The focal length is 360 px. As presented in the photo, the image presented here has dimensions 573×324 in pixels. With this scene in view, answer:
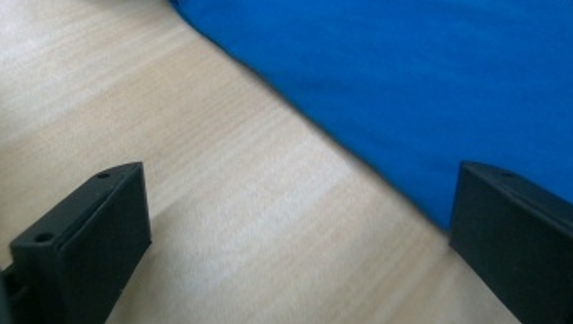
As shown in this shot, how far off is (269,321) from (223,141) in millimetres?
57

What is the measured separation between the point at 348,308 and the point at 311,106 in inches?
2.61

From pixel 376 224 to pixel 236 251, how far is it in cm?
4.2

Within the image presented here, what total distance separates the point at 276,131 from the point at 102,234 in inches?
2.67

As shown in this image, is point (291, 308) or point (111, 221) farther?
point (291, 308)

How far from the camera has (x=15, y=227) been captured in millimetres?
101

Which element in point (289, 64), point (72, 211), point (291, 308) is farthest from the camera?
point (289, 64)

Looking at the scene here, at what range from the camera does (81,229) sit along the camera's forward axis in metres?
0.061

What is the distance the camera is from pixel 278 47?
5.51 inches

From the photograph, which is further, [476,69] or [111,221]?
[476,69]

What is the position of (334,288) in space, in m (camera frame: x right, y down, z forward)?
(0.013, 0.034, 0.099)

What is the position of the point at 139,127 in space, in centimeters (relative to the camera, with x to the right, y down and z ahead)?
(-5.0, -1.2, 12.0)

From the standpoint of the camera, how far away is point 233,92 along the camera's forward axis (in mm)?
129

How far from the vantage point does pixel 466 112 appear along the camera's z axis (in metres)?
0.130

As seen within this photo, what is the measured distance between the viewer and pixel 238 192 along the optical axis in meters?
0.111

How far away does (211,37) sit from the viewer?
14.0 centimetres

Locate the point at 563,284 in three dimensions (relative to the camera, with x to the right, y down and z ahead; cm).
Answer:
(4.6, 2.1, 6.3)

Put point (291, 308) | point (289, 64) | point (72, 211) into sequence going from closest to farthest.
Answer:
point (72, 211)
point (291, 308)
point (289, 64)

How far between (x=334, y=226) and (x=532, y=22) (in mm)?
127

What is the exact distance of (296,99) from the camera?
12.9 centimetres

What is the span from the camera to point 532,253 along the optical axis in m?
0.068

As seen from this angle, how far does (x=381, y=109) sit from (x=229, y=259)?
7.3 centimetres

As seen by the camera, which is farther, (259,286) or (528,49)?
(528,49)
